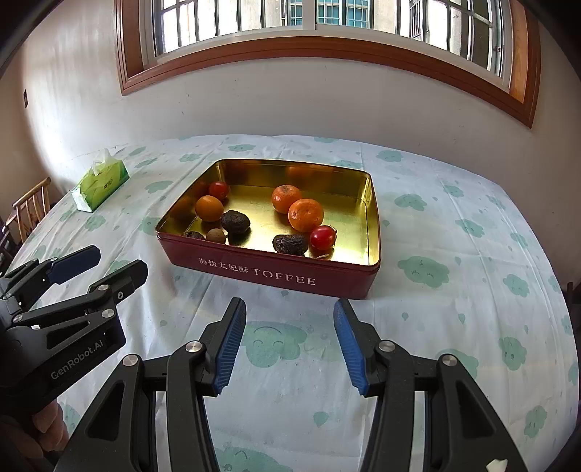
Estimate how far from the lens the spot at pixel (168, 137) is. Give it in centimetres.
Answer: The spot at pixel (168, 137) sits about 71.9 centimetres away.
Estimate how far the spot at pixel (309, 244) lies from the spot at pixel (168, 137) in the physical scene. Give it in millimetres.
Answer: About 809 millimetres apart.
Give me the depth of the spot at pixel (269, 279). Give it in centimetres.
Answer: Depth: 21.6 centimetres.
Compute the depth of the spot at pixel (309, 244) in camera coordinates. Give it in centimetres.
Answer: Around 26.0 centimetres.
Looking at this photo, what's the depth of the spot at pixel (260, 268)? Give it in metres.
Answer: Its depth is about 0.205 metres.
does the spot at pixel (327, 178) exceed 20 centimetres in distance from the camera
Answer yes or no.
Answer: yes
